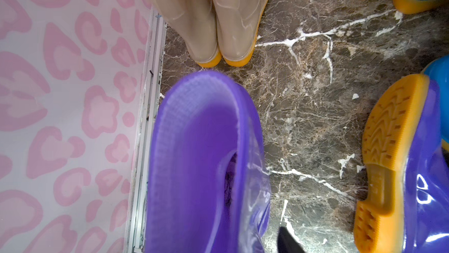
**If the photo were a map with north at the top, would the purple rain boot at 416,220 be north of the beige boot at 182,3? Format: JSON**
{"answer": "no"}

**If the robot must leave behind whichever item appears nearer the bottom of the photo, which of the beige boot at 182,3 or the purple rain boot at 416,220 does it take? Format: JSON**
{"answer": "the beige boot"}

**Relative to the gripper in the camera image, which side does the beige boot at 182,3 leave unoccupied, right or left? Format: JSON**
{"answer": "right"}

